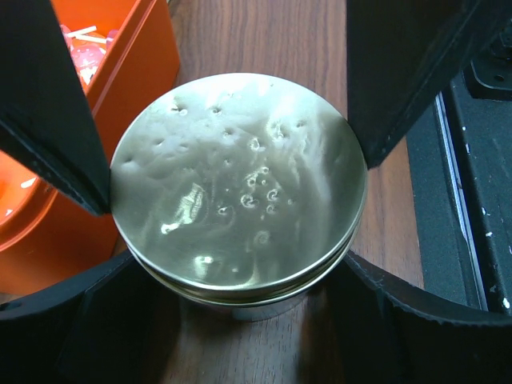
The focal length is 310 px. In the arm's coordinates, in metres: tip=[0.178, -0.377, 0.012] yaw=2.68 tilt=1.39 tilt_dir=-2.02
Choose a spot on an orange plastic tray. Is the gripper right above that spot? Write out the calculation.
Orange plastic tray: at (54, 240)
Going straight down, the gripper lands at: (243, 246)
Error right in the picture ≈ -0.065 m
Error up in the picture ≈ -0.012 m
Picture right, in the arm's axes = (cos(yaw), sin(yaw)) = (cos(2.68), sin(2.68)) = (-0.895, 0.445)
Picture up, in the arm's axes = (-sin(yaw), cos(yaw)) = (-0.445, -0.895)
Move = error right * picture right + error up * picture up = -0.065 * (-0.895, 0.445) + (-0.012) * (-0.445, -0.895) = (0.064, -0.018) m
New position = tip + move = (0.178, -0.377) + (0.064, -0.018) = (0.242, -0.395) m
Distance to move = sqrt(0.064^2 + (-0.018)^2) = 0.066 m
Lined up (within 0.02 m)? 0.066 >= 0.02, so no
